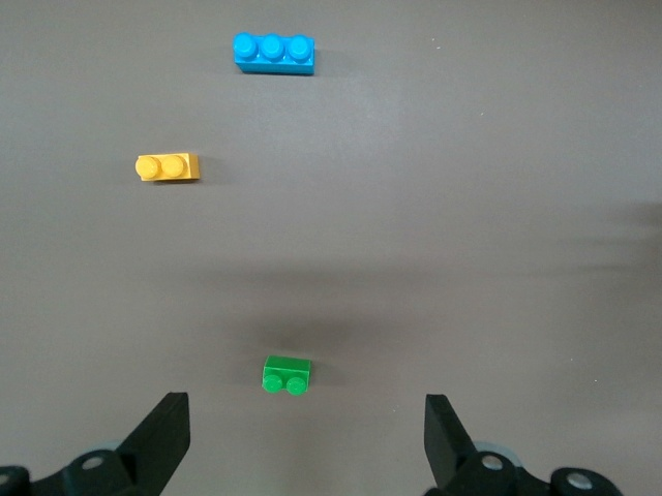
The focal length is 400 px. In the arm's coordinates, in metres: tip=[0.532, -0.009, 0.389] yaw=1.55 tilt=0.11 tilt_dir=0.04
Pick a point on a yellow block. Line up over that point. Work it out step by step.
Yellow block: at (173, 165)
Where the gripper would land: (324, 240)
Offset right in the image: about -0.181 m
Offset up in the image: about 0.103 m
Image right, in the arm's axes = (cos(yaw), sin(yaw)) = (cos(1.55), sin(1.55)) = (0.021, 1.000)
Image up, in the arm's axes = (-sin(yaw), cos(yaw)) = (-1.000, 0.021)
Move = offset right * image right + offset up * image up = -0.181 * (0.021, 1.000) + 0.103 * (-1.000, 0.021) = (-0.107, -0.179) m
Target = tip + move = (0.532, -0.009) + (-0.107, -0.179) = (0.425, -0.188) m
Distance to move = sqrt((-0.107)^2 + (-0.179)^2) = 0.209 m
Lined up to begin with (within 0.02 m)? 0.209 >= 0.02, so no
